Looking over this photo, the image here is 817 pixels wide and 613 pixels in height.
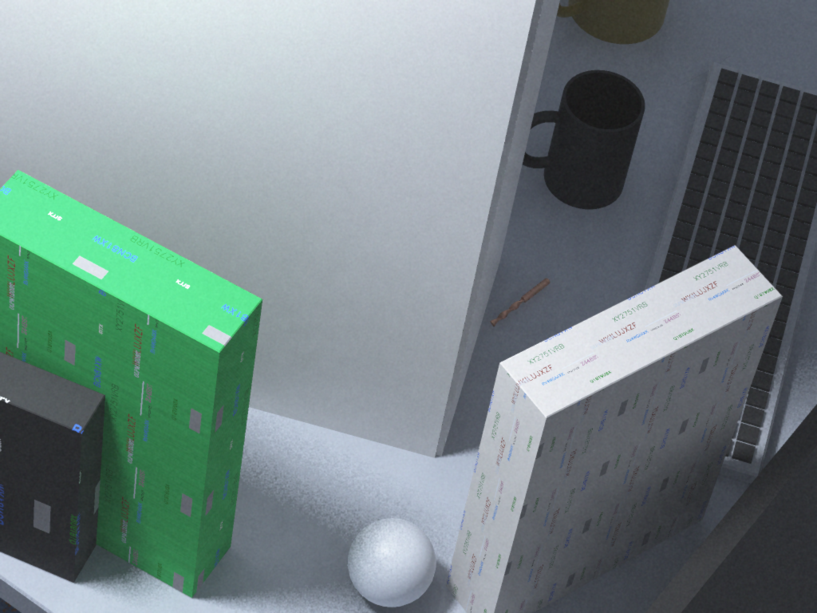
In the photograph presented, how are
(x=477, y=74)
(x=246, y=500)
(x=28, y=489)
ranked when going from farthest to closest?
(x=246, y=500)
(x=28, y=489)
(x=477, y=74)

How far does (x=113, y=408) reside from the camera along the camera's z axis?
2.020 meters

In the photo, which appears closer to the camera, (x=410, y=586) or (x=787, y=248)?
(x=410, y=586)

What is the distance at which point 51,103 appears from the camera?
6.700 ft

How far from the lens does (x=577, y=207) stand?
95.75 inches

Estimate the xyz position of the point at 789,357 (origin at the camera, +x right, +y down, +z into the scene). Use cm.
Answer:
(31.4, 4.2, 234.4)

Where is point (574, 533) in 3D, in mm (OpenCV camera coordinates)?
(123, 168, 2107)

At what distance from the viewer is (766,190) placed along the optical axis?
2.449 m

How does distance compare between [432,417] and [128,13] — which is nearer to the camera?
[128,13]

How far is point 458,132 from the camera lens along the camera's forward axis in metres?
1.962

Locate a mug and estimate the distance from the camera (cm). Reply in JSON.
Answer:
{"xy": [590, 139], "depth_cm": 236.5}

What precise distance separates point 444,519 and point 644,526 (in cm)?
15.7

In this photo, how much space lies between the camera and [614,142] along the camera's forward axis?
93.23 inches

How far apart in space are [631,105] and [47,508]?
643 millimetres

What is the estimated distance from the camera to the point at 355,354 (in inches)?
85.70

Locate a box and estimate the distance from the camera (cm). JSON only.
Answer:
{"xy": [145, 368], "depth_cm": 196.4}

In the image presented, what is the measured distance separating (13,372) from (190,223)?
18.5 cm

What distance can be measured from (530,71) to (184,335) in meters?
0.300

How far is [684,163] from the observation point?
2461 millimetres
